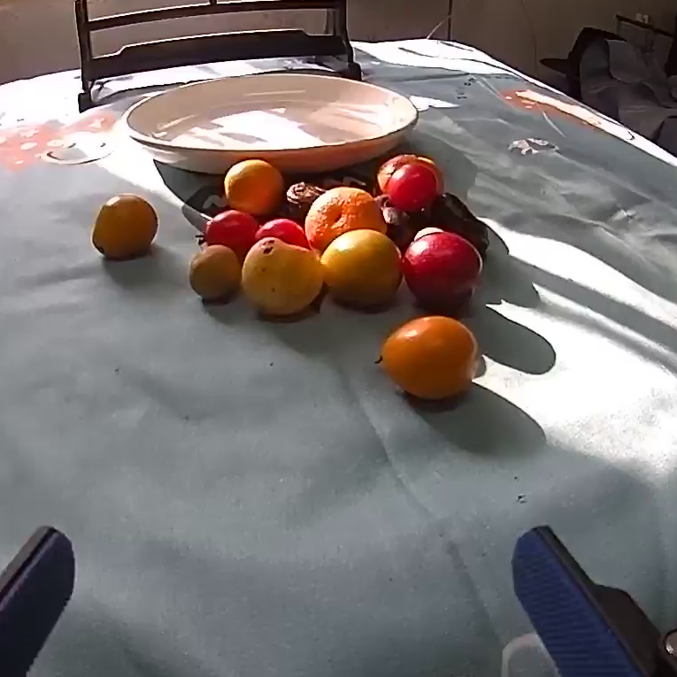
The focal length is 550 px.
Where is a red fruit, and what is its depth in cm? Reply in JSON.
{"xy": [441, 262], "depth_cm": 25.0}
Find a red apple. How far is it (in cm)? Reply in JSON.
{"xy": [411, 190], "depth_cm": 29.7}
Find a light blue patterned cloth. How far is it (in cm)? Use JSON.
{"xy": [293, 665], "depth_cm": 13.3}
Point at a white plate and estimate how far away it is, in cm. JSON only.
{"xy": [308, 122], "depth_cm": 47.1}
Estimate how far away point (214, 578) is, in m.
0.158
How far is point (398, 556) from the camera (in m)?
0.158
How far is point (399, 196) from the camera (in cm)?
30.1
